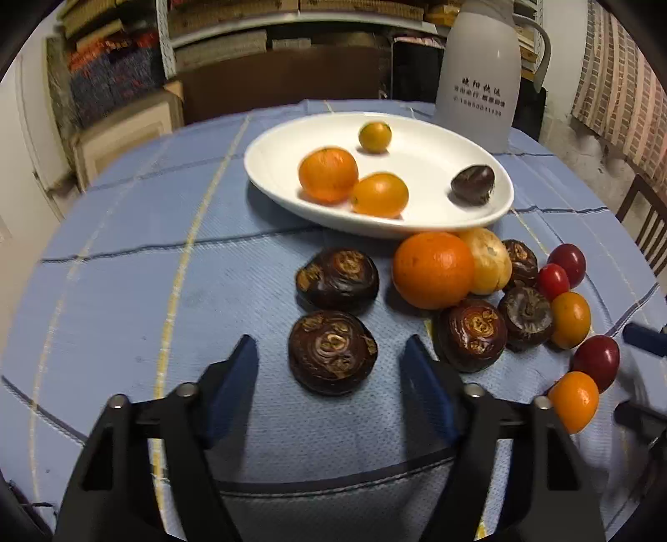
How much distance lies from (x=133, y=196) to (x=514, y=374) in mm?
413

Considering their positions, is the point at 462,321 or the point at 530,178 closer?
the point at 462,321

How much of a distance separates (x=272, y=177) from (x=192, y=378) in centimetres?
17.5

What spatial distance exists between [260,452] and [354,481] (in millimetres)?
45

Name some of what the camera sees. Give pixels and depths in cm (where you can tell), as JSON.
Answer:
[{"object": "white plate", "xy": [267, 167], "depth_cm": 22.0}, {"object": "dark water chestnut", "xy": [332, 352]}]

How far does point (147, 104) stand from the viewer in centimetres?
67.7

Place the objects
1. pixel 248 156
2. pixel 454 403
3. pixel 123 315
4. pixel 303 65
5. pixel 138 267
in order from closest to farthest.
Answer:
1. pixel 454 403
2. pixel 123 315
3. pixel 138 267
4. pixel 248 156
5. pixel 303 65

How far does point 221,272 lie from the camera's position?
0.542ft

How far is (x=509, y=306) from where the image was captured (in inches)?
4.81

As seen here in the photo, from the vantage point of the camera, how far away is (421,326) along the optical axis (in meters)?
0.137

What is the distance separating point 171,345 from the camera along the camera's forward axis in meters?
0.129

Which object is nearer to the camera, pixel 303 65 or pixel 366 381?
pixel 366 381

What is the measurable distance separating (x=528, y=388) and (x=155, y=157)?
53.5 cm

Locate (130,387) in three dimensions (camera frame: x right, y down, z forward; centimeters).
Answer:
(-12.0, 6.8, 10.9)

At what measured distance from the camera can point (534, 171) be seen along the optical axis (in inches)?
11.67

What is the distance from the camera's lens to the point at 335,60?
2.546 feet

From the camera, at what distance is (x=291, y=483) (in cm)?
8.6

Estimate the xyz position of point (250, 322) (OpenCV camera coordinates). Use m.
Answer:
(-0.046, 0.028, 0.141)
